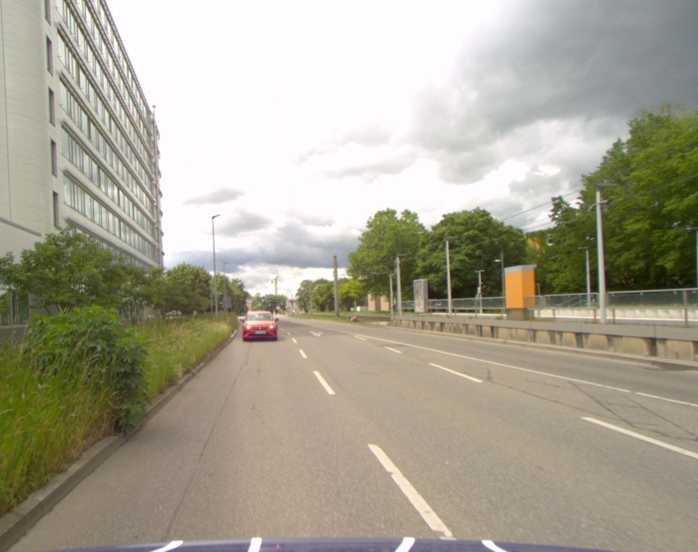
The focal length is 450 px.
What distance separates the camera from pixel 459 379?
10257mm

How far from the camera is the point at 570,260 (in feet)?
144

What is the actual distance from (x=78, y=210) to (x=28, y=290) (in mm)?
23750

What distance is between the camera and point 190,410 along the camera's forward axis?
23.3 feet

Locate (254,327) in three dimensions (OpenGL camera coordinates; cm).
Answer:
(-462, -244, -2077)

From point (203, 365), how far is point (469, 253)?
2304 inches

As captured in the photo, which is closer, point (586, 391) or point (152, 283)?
point (586, 391)

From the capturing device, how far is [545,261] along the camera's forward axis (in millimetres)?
54603

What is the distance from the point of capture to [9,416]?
3.30 meters

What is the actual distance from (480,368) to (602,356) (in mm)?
3851

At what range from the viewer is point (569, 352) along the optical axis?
1488 cm

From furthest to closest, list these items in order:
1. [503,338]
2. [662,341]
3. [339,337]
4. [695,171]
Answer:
[695,171] → [339,337] → [503,338] → [662,341]

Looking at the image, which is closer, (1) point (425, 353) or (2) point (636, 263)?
(1) point (425, 353)

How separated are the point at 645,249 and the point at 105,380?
43130 mm

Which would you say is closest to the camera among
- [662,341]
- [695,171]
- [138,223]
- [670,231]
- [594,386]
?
[594,386]

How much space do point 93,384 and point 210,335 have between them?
1061cm

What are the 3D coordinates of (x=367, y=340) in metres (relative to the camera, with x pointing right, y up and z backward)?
(0.60, -2.99, -21.00)

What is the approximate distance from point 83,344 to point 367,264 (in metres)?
71.9

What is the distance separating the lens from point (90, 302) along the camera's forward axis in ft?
35.7

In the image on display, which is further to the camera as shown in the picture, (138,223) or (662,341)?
(138,223)

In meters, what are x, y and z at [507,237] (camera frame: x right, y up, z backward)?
(19.74, 4.77, -65.74)

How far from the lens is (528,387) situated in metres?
9.47

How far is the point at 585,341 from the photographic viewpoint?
14954 mm
